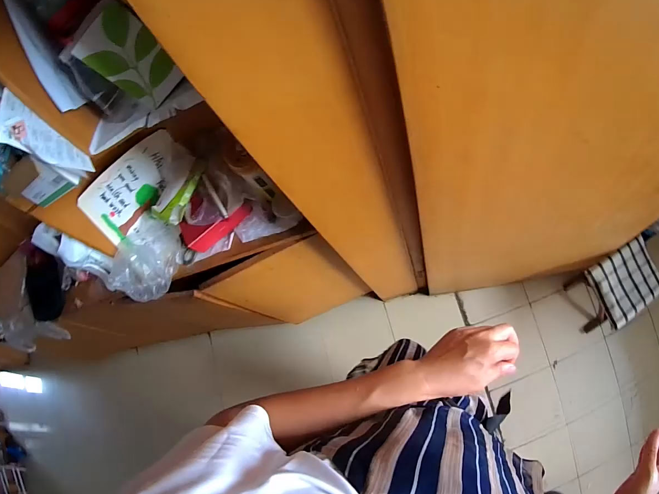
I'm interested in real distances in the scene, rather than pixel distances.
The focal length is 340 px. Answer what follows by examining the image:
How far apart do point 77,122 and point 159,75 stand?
7.63 inches

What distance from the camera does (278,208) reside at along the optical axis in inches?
30.02

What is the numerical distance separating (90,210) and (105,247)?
12.7cm

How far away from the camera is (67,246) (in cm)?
72.8

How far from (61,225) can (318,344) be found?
1.037 meters

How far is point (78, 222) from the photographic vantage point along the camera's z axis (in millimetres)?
725

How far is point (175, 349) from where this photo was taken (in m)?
1.634

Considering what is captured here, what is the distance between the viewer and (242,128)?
371 millimetres

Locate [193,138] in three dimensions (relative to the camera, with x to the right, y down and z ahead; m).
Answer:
(-0.403, -0.305, 0.897)

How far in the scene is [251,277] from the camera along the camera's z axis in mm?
904

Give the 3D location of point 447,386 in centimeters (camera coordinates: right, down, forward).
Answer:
(12.3, 15.4, 33.0)

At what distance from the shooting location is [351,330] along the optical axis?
132.1 centimetres

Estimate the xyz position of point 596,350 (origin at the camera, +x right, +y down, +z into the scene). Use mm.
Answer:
(1118, 480, 1071)

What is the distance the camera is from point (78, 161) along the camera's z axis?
1.485 feet

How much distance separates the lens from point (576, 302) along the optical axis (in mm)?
1173
